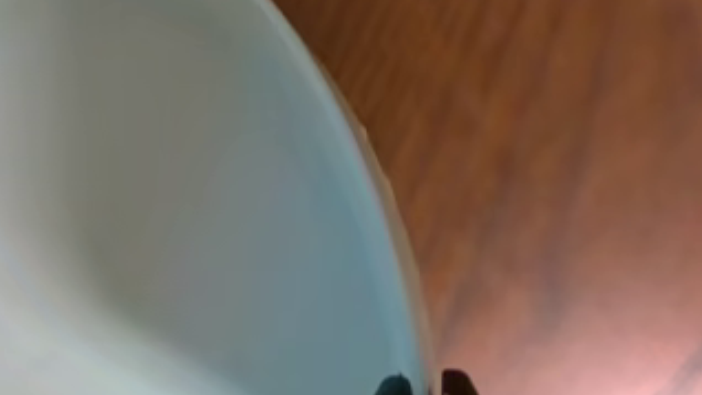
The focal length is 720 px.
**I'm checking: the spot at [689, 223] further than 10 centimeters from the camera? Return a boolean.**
true

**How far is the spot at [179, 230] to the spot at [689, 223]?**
12.7 centimeters

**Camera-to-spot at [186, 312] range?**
12.5 centimeters

